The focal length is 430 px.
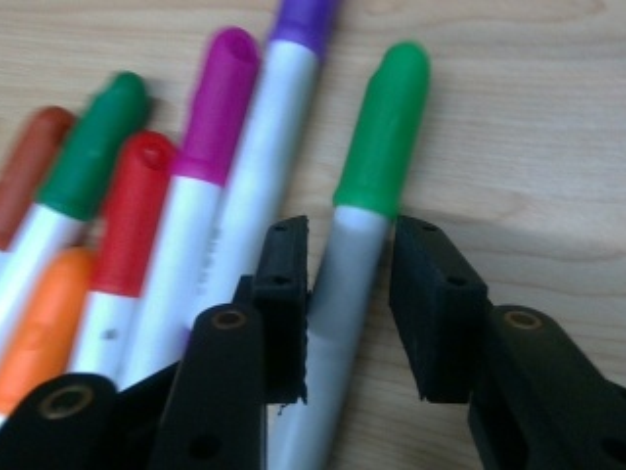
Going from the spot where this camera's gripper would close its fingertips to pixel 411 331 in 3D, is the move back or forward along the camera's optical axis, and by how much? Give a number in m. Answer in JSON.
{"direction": "back", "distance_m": 0.031}

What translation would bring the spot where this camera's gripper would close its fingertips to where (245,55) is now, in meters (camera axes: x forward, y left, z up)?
(0.007, 0.027, 0.057)

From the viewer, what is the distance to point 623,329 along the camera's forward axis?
0.329ft

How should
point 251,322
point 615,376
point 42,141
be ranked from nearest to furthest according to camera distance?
1. point 251,322
2. point 615,376
3. point 42,141

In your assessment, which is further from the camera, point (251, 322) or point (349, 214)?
point (349, 214)

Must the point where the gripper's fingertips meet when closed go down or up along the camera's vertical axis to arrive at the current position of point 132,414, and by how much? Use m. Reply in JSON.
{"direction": "down", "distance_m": 0.020}

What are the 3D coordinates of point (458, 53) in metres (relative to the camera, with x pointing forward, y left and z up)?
(0.120, -0.041, 0.051)

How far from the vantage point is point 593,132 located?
10.9 cm

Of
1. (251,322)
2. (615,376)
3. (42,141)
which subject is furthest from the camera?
(42,141)

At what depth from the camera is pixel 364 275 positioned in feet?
0.324

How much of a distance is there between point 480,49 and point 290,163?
0.062 meters

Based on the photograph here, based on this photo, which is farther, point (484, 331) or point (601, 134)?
point (601, 134)

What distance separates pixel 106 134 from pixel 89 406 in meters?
0.093

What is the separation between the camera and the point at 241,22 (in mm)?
137

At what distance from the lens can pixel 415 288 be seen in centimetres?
7.9

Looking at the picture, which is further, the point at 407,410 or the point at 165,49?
the point at 165,49

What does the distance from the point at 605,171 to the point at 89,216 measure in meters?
0.143

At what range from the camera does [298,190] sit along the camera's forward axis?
123 mm

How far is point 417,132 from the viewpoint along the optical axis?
0.113m

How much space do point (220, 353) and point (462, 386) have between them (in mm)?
44

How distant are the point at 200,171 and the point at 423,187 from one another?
0.198 feet

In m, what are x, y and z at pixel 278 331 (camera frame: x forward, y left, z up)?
(0.074, 0.006, -0.017)

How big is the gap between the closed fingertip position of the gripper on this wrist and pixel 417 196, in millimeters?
27

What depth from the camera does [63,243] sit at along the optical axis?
0.405 feet

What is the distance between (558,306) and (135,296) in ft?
0.355

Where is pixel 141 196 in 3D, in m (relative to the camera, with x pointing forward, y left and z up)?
(0.117, 0.047, 0.011)

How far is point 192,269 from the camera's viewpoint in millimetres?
111
